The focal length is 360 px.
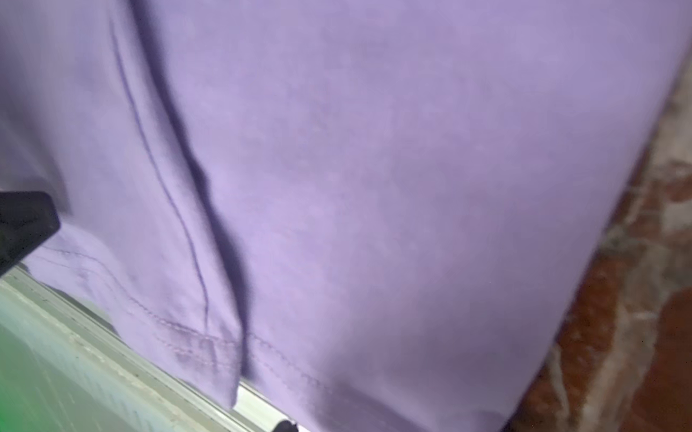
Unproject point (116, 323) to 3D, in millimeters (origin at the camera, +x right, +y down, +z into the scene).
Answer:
(-85, 38, 147)

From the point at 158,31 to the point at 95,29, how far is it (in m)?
0.017

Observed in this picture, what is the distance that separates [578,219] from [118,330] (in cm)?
16.0

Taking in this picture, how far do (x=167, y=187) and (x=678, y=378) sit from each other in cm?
11.5

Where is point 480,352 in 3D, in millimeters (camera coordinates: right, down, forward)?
(30, 29, 78)

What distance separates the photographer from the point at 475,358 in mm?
79

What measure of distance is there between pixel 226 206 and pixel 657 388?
10.0 centimetres

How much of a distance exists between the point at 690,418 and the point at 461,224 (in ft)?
0.185

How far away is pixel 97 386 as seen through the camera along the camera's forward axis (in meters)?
0.241

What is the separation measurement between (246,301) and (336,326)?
0.101 feet

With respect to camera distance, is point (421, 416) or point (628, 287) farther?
point (421, 416)

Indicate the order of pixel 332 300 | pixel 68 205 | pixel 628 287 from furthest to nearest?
1. pixel 68 205
2. pixel 332 300
3. pixel 628 287

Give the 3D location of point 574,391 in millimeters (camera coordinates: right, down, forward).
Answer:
(50, 36, 72)

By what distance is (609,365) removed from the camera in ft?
0.216

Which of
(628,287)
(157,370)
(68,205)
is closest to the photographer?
(628,287)

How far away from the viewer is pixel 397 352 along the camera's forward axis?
0.088 metres

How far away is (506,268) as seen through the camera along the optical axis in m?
0.067

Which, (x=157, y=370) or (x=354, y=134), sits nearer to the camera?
(x=354, y=134)

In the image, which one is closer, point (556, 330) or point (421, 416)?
point (556, 330)

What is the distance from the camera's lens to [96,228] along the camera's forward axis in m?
0.131

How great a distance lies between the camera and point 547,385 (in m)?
0.075

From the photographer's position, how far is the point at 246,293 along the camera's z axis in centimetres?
10.9

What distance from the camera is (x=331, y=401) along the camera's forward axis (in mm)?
105
